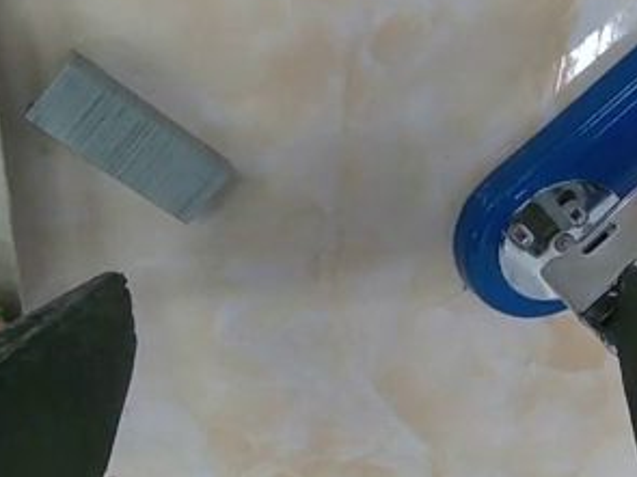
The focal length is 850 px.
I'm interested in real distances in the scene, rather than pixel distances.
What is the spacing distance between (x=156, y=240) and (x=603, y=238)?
0.084m

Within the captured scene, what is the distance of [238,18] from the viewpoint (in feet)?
0.484

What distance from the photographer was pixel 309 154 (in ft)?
0.533

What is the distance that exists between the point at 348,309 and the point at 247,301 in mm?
22

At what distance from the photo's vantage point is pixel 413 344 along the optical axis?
0.620 feet

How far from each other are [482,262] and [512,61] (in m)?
0.042

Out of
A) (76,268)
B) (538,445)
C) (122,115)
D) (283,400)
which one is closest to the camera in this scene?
(122,115)

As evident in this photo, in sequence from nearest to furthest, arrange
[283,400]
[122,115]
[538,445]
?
[122,115]
[283,400]
[538,445]

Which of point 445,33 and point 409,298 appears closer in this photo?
point 445,33

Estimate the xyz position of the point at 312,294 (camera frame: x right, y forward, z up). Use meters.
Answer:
(-0.001, 0.178, -0.011)

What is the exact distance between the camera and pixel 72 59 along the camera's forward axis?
142 millimetres

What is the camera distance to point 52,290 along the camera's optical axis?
16.7cm

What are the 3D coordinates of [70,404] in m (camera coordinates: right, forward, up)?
(-0.034, 0.122, -0.023)

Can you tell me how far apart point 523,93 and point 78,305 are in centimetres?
9.2

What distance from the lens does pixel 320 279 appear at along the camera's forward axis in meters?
0.176

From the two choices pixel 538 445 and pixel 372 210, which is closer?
pixel 372 210

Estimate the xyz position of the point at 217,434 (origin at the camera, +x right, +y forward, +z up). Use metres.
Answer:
(-0.022, 0.191, -0.043)

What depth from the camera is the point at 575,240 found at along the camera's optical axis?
156mm

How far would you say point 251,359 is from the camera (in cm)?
18.3

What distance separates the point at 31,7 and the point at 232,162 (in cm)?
4.4

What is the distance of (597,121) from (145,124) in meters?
0.085

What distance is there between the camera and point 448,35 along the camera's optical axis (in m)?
0.155

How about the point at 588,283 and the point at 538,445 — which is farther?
the point at 538,445
